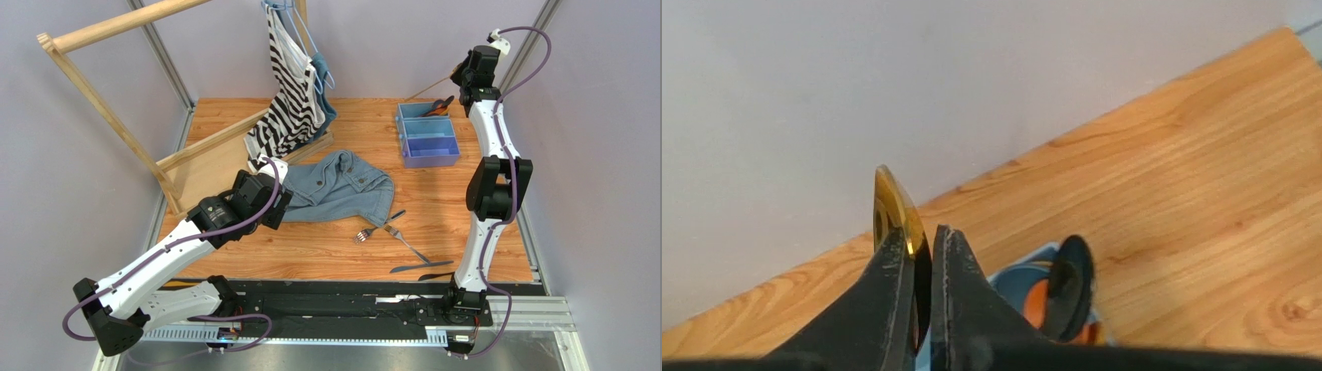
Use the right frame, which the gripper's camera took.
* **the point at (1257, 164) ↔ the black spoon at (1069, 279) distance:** 0.157 m.
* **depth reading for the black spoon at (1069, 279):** 0.296 m.
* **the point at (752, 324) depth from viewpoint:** 0.448 m.
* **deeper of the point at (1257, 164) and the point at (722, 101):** The point at (1257, 164).
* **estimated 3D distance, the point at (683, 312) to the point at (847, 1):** 0.309 m.
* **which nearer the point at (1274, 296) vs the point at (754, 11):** The point at (754, 11).
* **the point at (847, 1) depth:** 0.252 m.
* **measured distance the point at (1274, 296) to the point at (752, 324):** 0.336 m.
